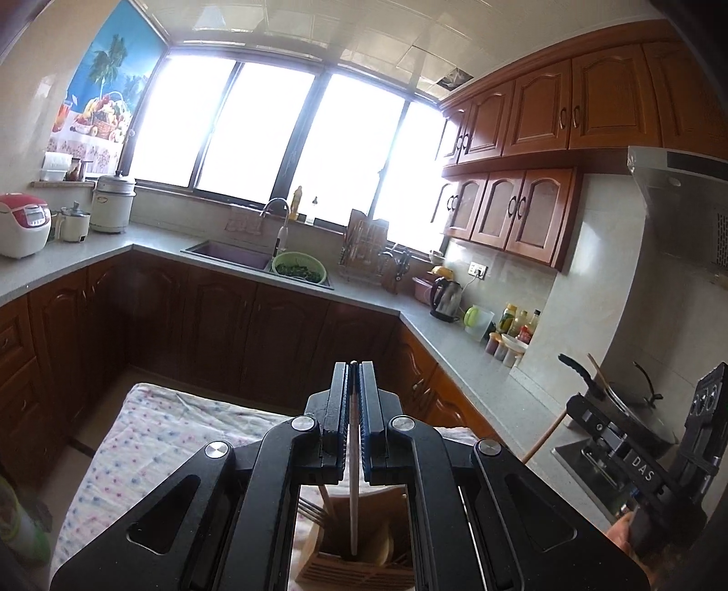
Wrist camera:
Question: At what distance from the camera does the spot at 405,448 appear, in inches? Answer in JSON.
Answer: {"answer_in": 2.7}

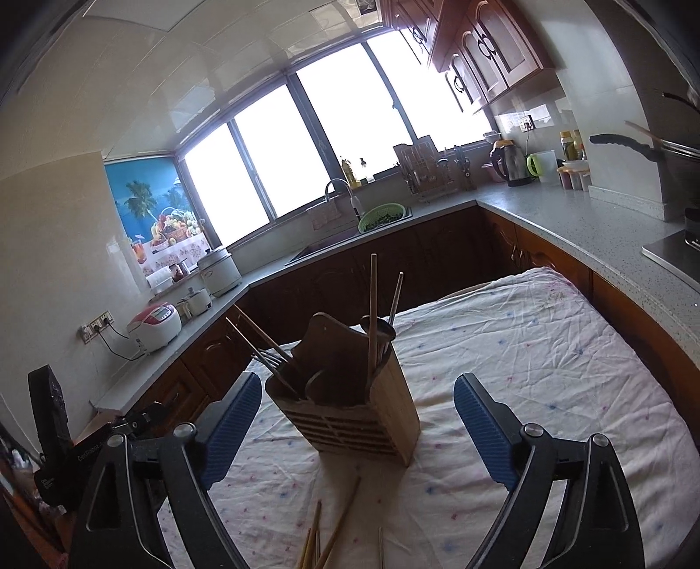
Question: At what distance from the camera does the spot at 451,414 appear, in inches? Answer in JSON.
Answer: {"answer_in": 12.3}

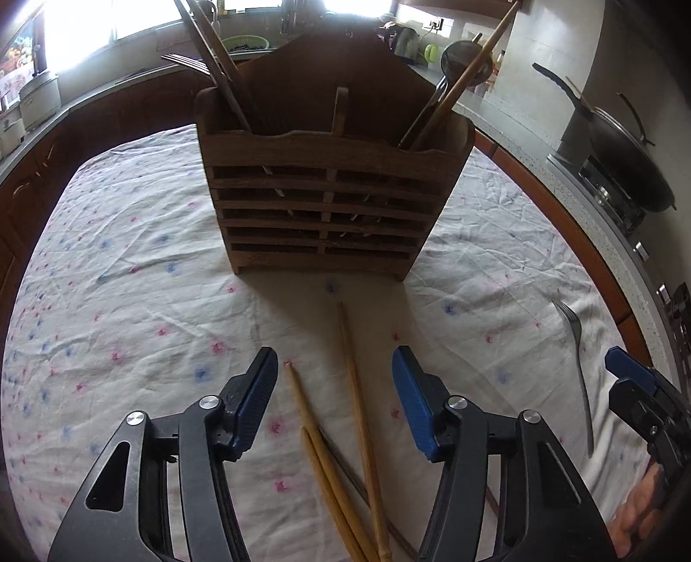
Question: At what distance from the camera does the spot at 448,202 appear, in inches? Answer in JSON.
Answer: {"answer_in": 11.7}

